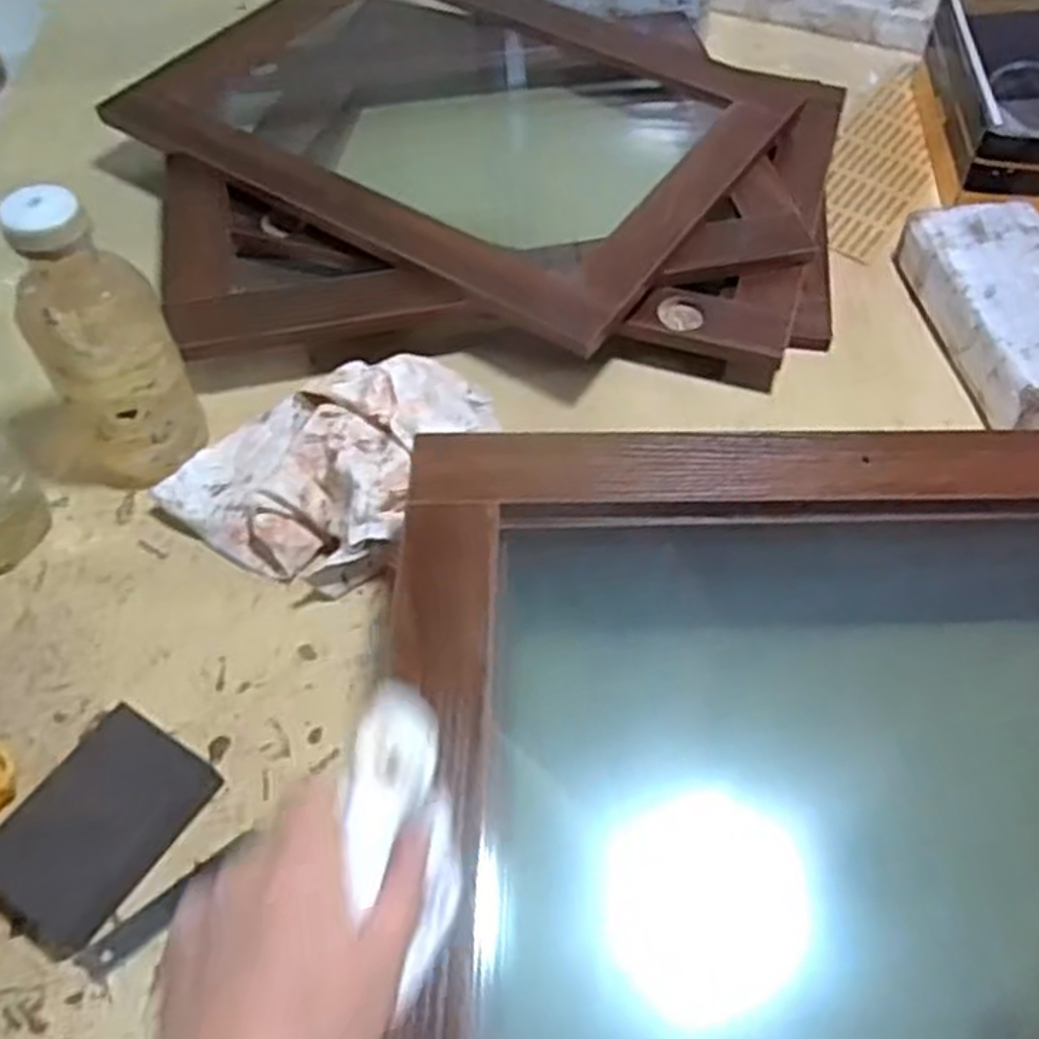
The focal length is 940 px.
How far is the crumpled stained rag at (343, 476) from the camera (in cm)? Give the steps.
Endpoints: (228, 560), (461, 377)
Real size: about 19.5 cm
Apparent size = sqrt((461 - 228)^2 + (560 - 377)^2) = 296 px
Depth = focal length * real size / apparent size = 940 * 19.5 / 296 = 61.9 cm
